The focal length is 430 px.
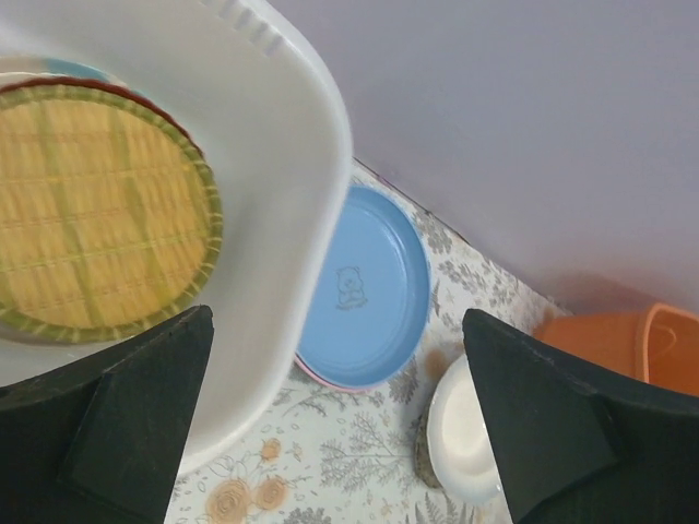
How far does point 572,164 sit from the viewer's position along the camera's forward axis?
0.407m

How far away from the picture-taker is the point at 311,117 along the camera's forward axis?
0.301 m

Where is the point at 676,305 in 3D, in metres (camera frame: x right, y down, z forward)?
(0.509, 0.059, 0.641)

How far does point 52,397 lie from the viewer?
2.81 inches

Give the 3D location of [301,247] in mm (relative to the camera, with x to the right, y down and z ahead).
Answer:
(-26, -12, 284)

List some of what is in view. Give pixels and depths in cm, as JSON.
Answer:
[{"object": "red plate", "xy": [147, 100], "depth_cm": 32.8}, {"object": "yellow plate", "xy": [92, 206], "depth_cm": 29.6}]

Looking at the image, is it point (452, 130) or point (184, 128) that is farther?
point (452, 130)

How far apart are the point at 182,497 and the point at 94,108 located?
0.309 metres

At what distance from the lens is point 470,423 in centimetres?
53.8

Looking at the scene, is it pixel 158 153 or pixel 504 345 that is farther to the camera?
pixel 158 153

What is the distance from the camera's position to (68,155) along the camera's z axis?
291mm

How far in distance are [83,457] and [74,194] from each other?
26.8 cm

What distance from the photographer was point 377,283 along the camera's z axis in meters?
0.462

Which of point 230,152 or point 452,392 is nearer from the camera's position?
point 230,152

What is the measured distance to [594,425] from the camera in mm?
73

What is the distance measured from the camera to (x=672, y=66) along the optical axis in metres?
0.288

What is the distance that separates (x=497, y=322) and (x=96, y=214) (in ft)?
0.921

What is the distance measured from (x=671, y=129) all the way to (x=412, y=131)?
0.214 meters
